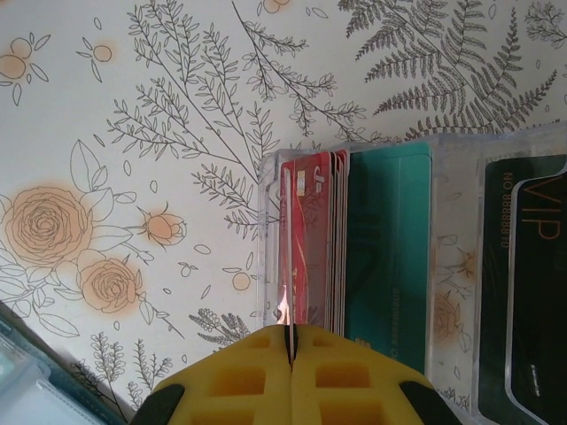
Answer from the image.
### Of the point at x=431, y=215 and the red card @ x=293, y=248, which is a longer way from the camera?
My answer is the red card @ x=293, y=248.

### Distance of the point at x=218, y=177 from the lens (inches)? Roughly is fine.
Close to 7 inches.

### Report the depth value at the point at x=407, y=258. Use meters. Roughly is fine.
I'd estimate 0.12 meters.

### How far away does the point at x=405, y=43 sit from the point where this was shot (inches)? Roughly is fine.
Roughly 7 inches from the viewpoint.

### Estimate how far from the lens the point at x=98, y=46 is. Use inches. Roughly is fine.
Close to 7 inches.

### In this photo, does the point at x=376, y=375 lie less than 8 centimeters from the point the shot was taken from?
Yep.

